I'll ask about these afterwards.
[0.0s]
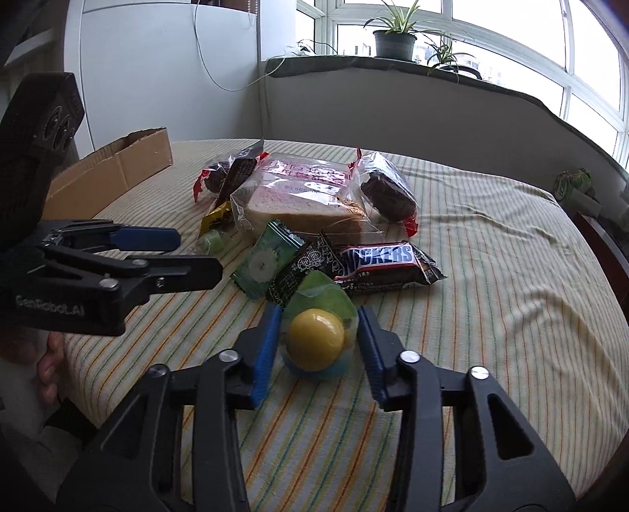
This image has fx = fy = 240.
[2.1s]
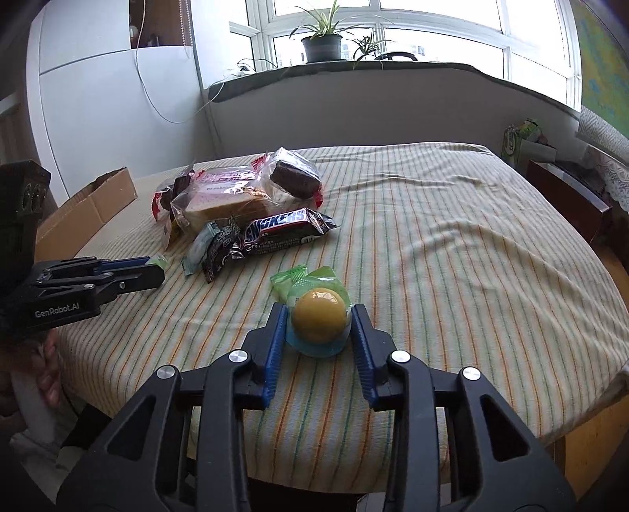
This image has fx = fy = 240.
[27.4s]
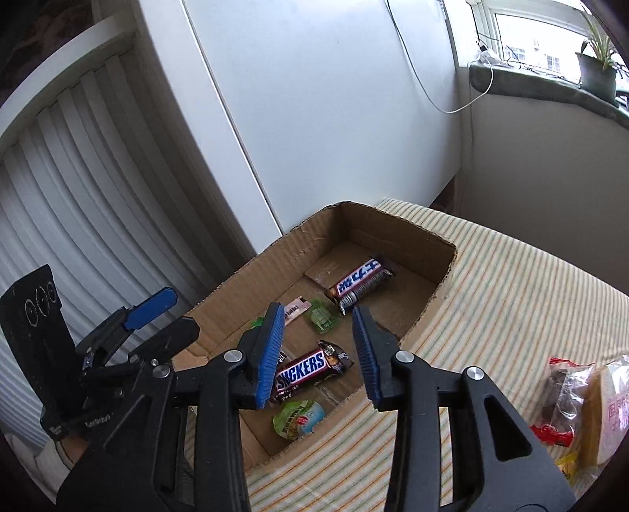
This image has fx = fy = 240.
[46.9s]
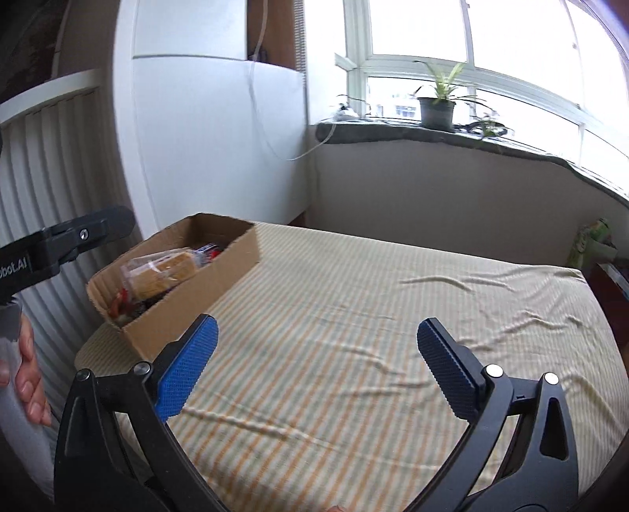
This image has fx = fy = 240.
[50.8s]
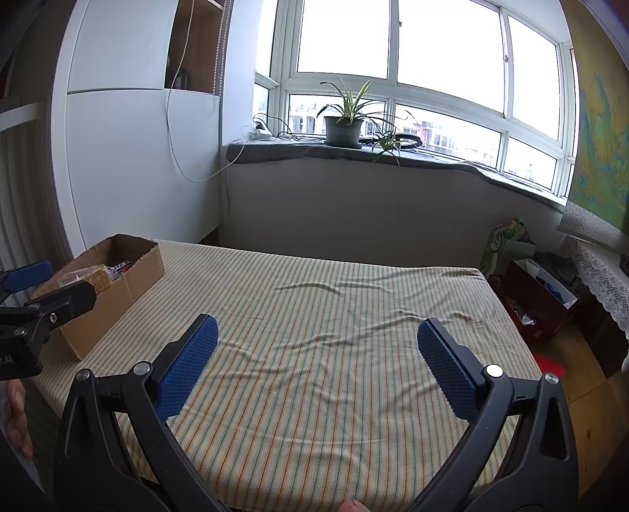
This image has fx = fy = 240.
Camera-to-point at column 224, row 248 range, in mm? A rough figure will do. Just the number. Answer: 488
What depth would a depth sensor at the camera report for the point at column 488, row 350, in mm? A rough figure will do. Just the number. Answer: 266
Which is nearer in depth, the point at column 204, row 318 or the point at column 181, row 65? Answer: point at column 204, row 318
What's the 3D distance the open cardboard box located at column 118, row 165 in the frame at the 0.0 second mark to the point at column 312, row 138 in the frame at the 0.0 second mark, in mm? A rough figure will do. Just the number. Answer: 651
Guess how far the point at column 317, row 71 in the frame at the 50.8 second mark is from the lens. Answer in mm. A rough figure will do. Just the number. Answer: 1256
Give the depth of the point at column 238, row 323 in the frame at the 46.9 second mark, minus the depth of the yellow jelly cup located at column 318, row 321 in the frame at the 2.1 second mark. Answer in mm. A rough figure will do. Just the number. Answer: 166
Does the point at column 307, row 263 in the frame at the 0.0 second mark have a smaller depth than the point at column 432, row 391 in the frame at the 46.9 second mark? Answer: Yes.
